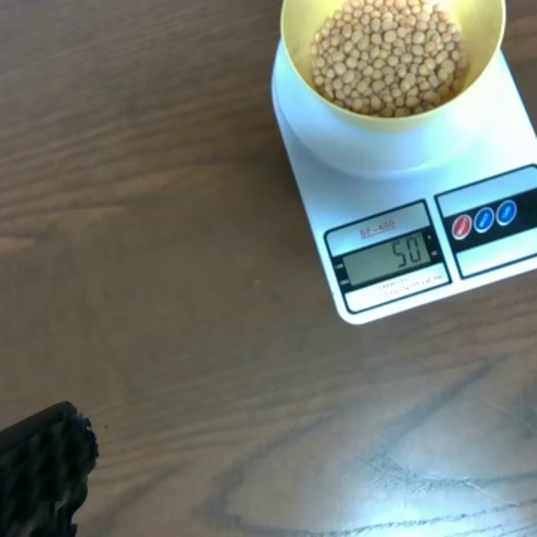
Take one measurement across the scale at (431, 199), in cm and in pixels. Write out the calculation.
True size ≈ 15.0 cm
Edge pixels: (300, 191), (528, 119)
Apparent size = √((528 − 300)² + (191 − 119)²) = 239 px
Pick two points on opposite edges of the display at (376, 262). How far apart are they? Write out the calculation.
True size ≈ 5.1 cm
Edge pixels: (348, 272), (425, 246)
Apparent size = √((425 − 348)² + (272 − 246)²) = 81 px
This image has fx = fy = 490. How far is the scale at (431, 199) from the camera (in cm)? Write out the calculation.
Distance from the camera = focal length × true size ÷ apparent size = 490 × 15.0 ÷ 239 = 30.8 cm
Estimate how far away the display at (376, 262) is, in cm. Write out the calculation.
Distance from the camera = focal length × true size ÷ apparent size = 490 × 5.1 ÷ 81 = 30.9 cm
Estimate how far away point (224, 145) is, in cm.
34.6
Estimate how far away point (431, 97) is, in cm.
28.1
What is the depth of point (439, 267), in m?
0.302
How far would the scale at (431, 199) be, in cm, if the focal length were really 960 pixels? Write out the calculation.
Distance from the camera = focal length × true size ÷ apparent size = 960 × 15.0 ÷ 239 = 60.3 cm
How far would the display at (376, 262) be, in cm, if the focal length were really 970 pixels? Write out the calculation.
Distance from the camera = focal length × true size ÷ apparent size = 970 × 5.1 ÷ 81 = 61.1 cm
